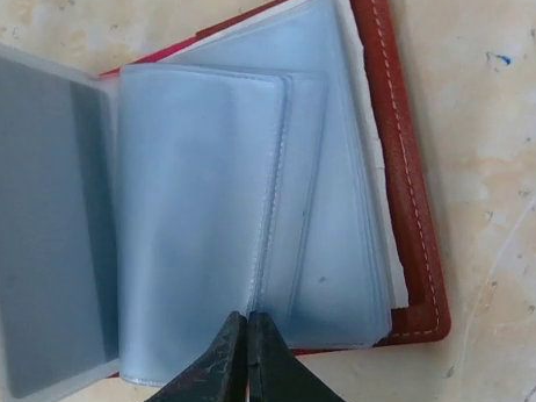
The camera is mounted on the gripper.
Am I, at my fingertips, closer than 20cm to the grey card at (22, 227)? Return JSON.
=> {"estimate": true}
